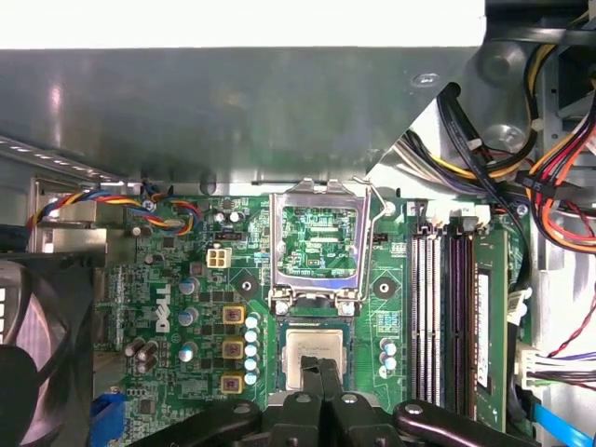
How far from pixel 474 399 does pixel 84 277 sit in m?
0.193

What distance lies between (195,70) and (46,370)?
0.138 meters

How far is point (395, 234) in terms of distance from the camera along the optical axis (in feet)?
0.668

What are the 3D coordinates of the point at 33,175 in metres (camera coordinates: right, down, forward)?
(-0.120, -0.024, 0.165)

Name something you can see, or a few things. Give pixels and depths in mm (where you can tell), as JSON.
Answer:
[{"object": "black fan", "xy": [28, 345]}, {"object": "cpu", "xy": [306, 347], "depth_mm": 195}, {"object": "green motherboard", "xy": [169, 308], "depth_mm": 205}]

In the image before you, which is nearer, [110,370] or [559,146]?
[559,146]

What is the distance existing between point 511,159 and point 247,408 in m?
0.176

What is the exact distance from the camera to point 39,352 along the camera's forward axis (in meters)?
0.146

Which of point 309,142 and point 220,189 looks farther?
point 220,189

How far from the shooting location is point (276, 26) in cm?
6.3

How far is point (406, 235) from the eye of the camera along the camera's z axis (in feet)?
0.666

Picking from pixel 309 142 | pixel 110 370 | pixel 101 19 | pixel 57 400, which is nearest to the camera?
pixel 101 19

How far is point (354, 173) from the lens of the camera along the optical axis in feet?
0.594

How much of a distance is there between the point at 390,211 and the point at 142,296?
0.146m

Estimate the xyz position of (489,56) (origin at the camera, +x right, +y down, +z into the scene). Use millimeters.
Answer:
(114, -102, 217)

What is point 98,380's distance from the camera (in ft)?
0.573

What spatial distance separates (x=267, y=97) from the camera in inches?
3.44

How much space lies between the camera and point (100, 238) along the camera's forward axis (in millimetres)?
176
